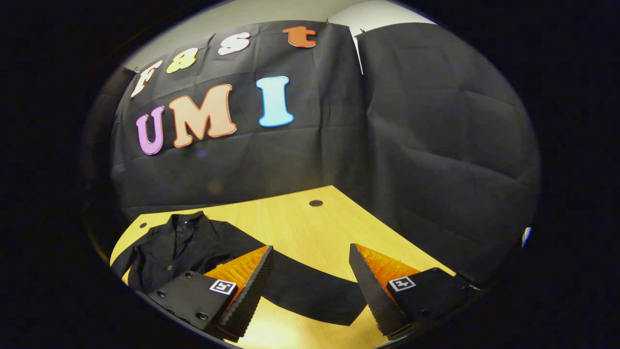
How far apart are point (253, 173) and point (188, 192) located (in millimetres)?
401

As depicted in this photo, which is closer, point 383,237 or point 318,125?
point 383,237

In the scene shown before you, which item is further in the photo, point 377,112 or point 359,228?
point 377,112

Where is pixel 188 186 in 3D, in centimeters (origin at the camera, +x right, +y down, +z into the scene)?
(-63.4, -1.8, 68.5)

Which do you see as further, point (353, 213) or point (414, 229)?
point (414, 229)

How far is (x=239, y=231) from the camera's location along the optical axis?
402 mm

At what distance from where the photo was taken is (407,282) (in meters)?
0.064

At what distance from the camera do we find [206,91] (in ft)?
1.753

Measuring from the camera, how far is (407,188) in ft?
2.236

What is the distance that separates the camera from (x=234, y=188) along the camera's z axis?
0.745 metres

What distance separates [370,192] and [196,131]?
41.14 inches

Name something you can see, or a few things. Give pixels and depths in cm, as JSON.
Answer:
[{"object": "wooden table", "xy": [310, 227], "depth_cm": 45.0}]

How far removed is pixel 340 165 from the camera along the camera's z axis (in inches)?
31.52

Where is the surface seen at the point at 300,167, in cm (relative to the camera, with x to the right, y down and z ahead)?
(-3.2, -12.3, 76.5)

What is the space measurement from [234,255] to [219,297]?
0.307 metres

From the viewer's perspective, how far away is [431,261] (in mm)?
245

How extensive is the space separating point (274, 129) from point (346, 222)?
0.560m

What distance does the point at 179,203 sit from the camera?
69.3 centimetres
